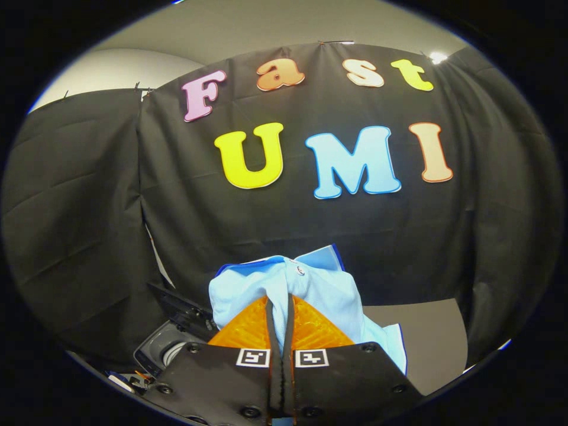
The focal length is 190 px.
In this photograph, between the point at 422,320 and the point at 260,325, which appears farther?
the point at 422,320

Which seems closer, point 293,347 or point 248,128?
point 293,347

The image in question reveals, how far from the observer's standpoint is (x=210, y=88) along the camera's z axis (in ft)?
2.398

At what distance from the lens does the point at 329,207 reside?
77.8cm

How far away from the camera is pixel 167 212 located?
84.2 centimetres

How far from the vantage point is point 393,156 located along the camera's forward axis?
0.645m

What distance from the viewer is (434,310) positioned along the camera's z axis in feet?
1.131

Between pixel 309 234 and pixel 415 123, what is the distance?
729 mm

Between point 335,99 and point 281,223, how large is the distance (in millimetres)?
673

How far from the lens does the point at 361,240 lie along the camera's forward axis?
75.9cm

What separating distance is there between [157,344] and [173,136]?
1045 millimetres

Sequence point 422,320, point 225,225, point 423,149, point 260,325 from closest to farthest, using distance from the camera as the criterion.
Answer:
point 260,325
point 422,320
point 423,149
point 225,225

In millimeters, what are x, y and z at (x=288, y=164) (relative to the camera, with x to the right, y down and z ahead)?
(18, -231, 786)

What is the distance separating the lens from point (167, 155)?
80.1 centimetres

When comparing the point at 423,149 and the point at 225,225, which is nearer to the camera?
the point at 423,149

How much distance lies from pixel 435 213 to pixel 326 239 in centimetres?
49.8

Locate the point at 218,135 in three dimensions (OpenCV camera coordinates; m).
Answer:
(-0.305, -0.413, 0.798)

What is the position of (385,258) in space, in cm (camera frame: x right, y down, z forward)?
(44.1, 22.1, 73.9)

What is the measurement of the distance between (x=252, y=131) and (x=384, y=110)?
57.8 cm

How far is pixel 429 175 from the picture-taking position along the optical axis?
60.7 centimetres

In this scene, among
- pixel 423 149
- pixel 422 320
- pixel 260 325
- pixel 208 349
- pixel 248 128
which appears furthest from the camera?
pixel 248 128

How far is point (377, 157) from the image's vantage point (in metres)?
0.667

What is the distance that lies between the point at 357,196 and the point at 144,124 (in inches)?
46.74
